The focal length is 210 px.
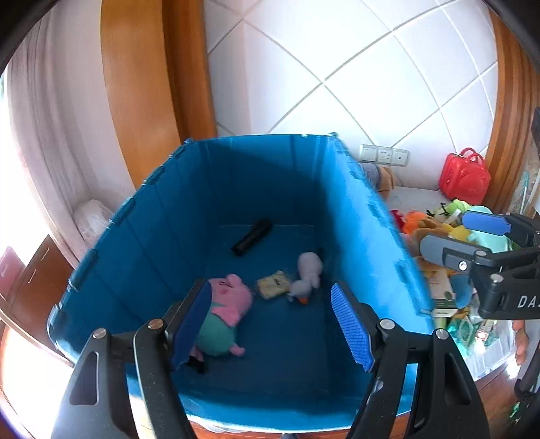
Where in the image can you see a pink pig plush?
(226, 314)

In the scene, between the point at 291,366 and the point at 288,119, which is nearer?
the point at 291,366

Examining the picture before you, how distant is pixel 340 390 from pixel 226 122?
3.004 feet

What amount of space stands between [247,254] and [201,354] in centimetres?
30.3

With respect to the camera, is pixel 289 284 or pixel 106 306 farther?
pixel 289 284

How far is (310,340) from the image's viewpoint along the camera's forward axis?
0.39 metres

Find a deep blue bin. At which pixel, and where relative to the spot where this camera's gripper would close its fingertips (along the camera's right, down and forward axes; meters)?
[162, 216], offset (-0.211, -0.056, 0.238)

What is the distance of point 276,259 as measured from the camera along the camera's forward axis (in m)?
0.57

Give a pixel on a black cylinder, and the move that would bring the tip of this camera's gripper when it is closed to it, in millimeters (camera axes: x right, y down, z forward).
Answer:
(251, 236), offset (-54, -8, 476)

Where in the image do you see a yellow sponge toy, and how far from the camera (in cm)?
(273, 283), 49.1 cm

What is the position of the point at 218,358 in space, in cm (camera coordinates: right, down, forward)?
(-11.0, 27.8, 36.7)

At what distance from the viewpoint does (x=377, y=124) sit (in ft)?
2.38

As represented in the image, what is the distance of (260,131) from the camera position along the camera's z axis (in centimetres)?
78.7

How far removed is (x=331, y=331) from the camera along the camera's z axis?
384mm

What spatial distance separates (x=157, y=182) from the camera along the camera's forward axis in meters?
0.36

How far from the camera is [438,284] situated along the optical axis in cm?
36.2

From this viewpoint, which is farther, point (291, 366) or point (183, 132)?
point (183, 132)

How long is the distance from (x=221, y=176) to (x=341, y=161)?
346 millimetres

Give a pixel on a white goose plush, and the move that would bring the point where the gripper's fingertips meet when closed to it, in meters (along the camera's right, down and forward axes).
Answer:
(307, 274), offset (0.088, 0.075, 0.348)

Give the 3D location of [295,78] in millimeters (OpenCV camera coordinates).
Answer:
(96, -559, 634)

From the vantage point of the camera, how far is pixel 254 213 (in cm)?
65.7

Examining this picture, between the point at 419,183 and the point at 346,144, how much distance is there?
478 mm
